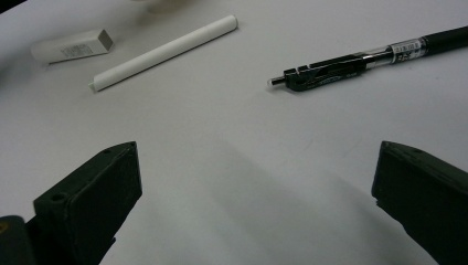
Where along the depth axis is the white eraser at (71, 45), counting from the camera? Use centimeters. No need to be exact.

about 25 centimeters

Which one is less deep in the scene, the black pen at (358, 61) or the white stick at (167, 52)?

the black pen

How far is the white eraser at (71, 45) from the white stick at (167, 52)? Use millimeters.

about 121 millimeters

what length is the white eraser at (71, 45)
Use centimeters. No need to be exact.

about 9 centimeters

